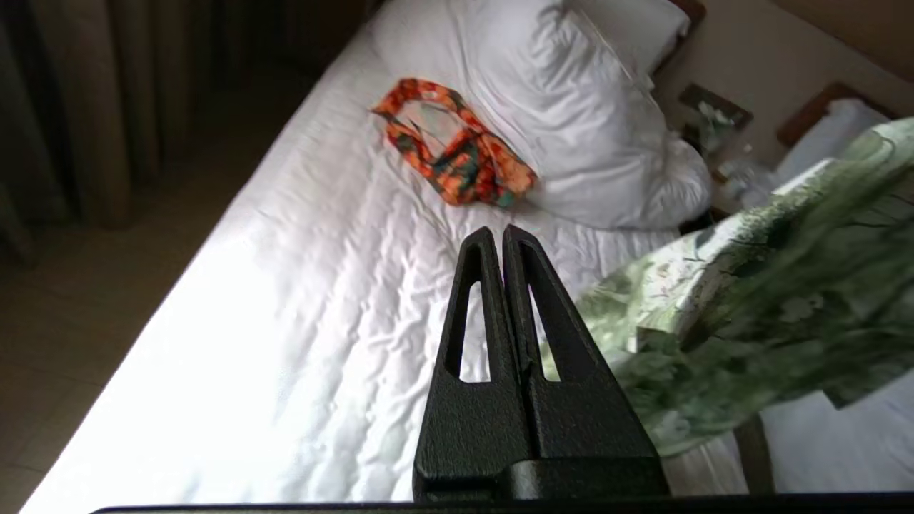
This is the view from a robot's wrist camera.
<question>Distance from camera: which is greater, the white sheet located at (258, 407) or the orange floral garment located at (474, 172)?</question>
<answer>the orange floral garment</answer>
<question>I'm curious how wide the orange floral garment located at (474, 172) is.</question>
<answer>0.203 m</answer>
